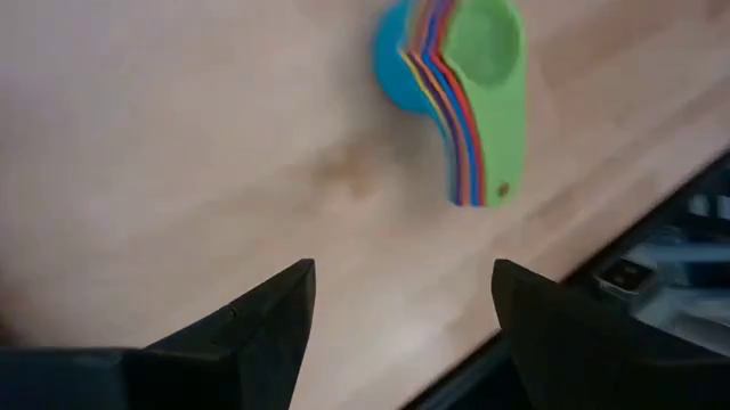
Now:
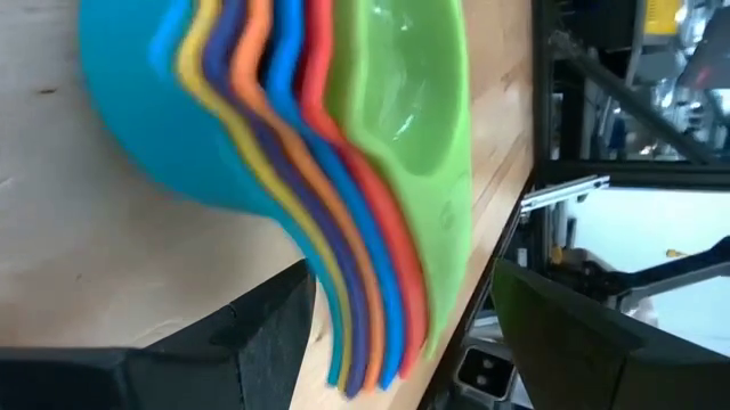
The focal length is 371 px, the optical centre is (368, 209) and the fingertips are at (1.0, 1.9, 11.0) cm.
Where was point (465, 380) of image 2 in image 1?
[604, 278]
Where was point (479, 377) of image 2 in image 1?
[617, 277]
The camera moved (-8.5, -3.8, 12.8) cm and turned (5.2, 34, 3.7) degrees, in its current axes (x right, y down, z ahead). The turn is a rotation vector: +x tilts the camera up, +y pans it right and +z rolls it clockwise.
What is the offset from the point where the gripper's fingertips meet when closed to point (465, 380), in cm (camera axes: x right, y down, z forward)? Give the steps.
Same point in image 1: (604, 278)
Lens distortion: small
With the camera's turn undone = (604, 278) rotated by (-5.2, -34, -3.7) degrees = (364, 294)
Parallax in x = 364 - 465 = -101 px
Pixels from centre = 364 - 368 = -4 px
Depth = (focal length × move right - pixels from centre × move ahead) / parallax = (371 × (-8.5) - (-4) × 12.8) / (-101) = (-3153.5 - (-51.2)) / (-101) = -3102.3 / (-101) = 30.7 cm
Right of the camera ≈ 8.1 cm
Down from the camera ≈ 14.4 cm
From the fingertips = (right, down, depth) - fingertips = (8.1, 14.4, 30.7) - (1.0, 1.9, 11.0) = (7.1, 12.5, 19.7) cm
Between the fingers? no
